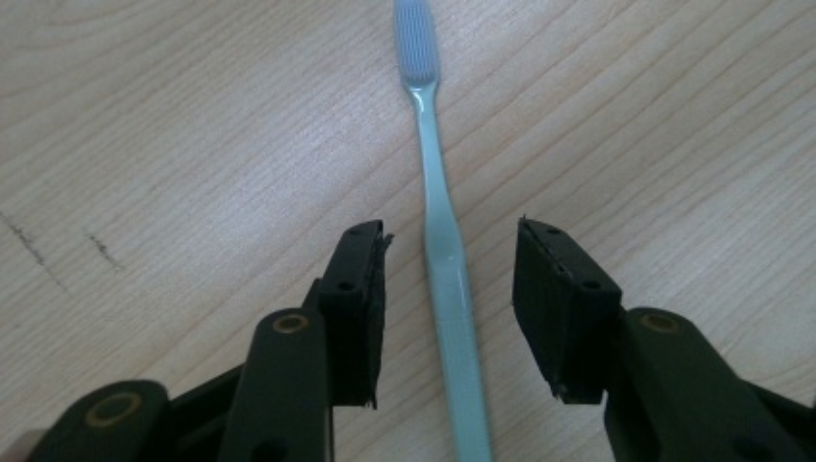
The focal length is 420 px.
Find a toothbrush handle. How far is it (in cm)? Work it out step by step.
Location: (447, 270)
Endpoints: (430, 278), (465, 273)
Size in the image = √((465 − 430)² + (278 − 273)²) = 35 px
Real size ≈ 1.2 cm
Depth = focal length × real size / size in the image = 420 × 1.2 / 35 = 14.4 cm
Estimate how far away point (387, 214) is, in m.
0.142
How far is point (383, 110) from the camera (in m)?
0.136
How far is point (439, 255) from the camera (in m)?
0.139
